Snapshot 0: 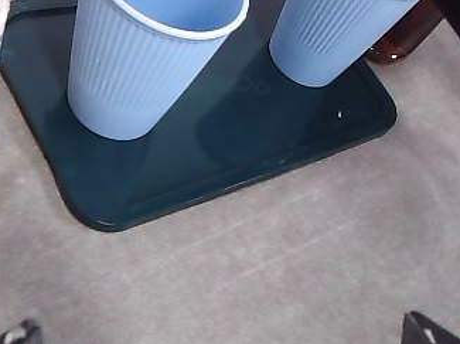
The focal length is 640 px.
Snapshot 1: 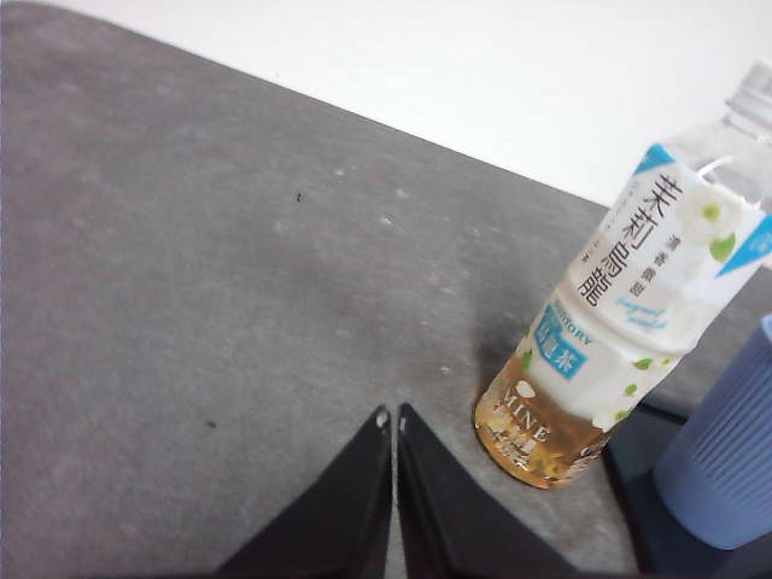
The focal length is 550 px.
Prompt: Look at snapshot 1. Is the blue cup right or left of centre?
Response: Right.

